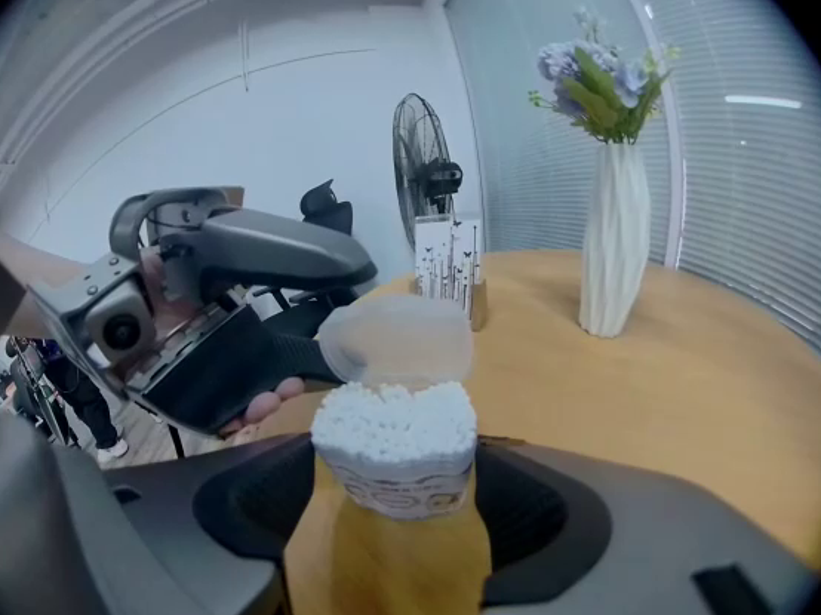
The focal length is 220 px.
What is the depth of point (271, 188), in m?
1.236
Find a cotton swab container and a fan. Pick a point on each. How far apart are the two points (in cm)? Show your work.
Cotton swab container: pixel (396, 433), depth ≈ 8.2 cm
Fan: pixel (429, 180), depth ≈ 90.3 cm
Gap across the image ≈ 72.8 cm
Depth gap = 90.3 − 8.2 = 82.1 cm
Total distance = √(gap across the image² + depth gap²) = √(72.8² + 82.1²) = 109.7 cm
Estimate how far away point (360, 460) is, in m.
0.078
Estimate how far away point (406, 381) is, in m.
0.078
